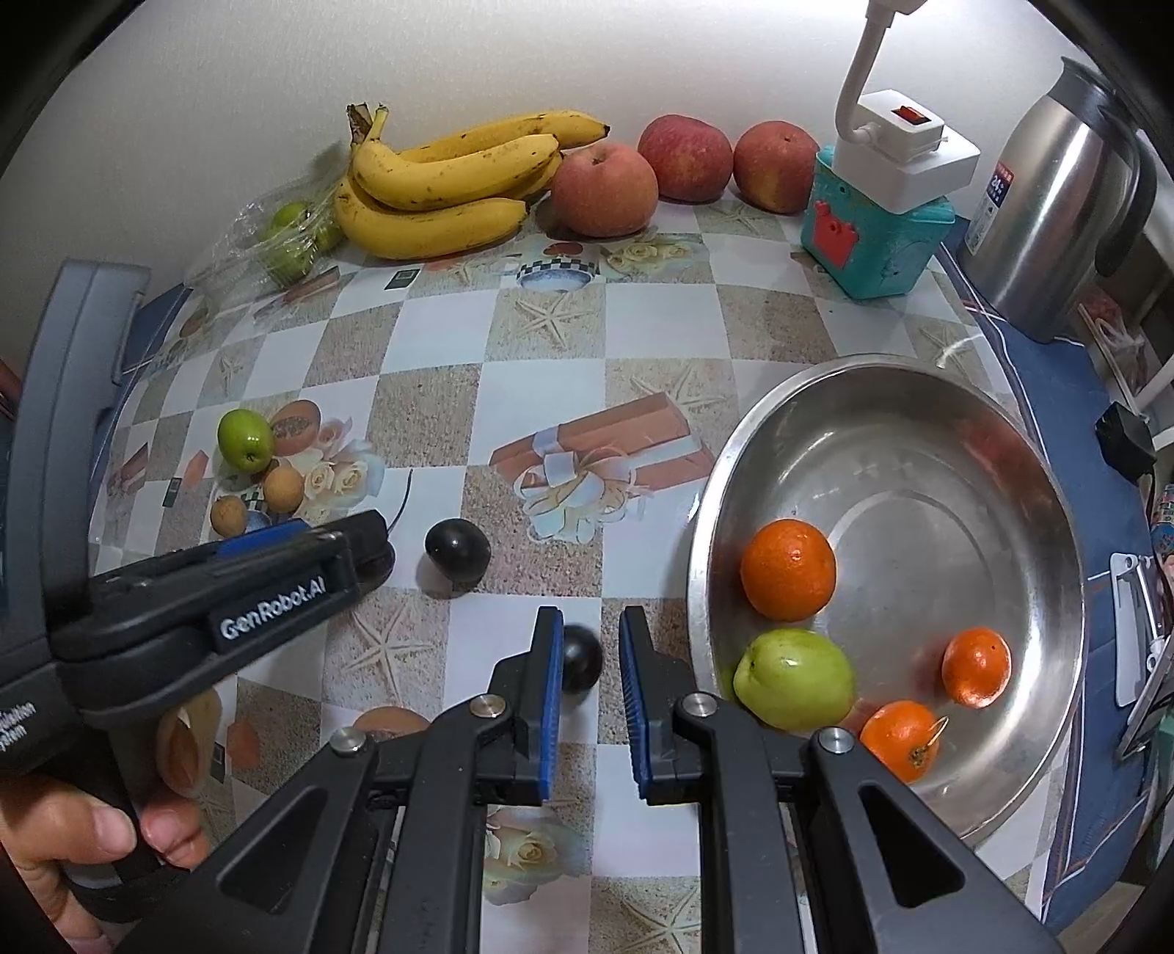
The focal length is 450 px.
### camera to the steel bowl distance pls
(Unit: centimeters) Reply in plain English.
Depth: 17.9 cm.

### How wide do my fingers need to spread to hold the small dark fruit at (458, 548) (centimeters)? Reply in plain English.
Close to 2.9 cm.

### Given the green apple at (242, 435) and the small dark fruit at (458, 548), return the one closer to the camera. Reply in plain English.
The small dark fruit is closest.

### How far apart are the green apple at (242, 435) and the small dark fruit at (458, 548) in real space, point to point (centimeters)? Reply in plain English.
Estimated: 16.3 cm.

